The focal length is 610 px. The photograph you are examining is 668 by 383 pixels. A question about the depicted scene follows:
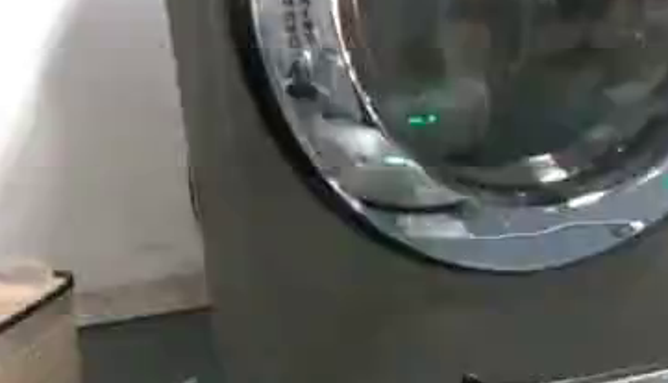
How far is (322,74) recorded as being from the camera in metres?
0.51

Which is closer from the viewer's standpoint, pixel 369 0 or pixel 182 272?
pixel 369 0

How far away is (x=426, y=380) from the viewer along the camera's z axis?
2.076ft

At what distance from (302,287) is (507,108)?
0.864 ft

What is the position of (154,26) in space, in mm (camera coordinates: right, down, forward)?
(-401, -364, 1380)

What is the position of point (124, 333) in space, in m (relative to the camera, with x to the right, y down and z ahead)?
(-0.461, 0.313, 1.303)

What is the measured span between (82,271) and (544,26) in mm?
1165

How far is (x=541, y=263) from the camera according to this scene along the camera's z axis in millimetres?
572

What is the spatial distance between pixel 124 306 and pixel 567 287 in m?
1.08

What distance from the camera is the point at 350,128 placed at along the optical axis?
1.708 ft

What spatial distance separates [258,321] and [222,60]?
0.807 feet

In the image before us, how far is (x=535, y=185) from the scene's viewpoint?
595 mm

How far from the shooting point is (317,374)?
60.6cm

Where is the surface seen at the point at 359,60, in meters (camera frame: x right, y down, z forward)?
(0.021, -0.110, 0.534)

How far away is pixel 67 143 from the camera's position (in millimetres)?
1356

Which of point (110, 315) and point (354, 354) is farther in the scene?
point (110, 315)

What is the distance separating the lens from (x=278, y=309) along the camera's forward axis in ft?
1.93

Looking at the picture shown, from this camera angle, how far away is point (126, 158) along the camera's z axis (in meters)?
1.39

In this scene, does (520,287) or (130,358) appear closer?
(520,287)

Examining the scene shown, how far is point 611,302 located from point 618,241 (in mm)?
113

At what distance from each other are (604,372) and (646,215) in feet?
0.65
